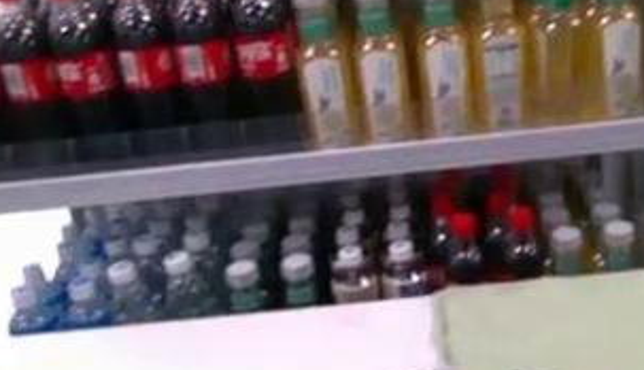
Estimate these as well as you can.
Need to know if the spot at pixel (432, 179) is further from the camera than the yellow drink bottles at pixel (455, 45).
yes
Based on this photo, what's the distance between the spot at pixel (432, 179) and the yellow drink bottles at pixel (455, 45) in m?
0.276
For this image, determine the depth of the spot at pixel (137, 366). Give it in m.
0.337
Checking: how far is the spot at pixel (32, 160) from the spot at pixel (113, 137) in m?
0.109
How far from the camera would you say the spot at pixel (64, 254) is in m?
1.110
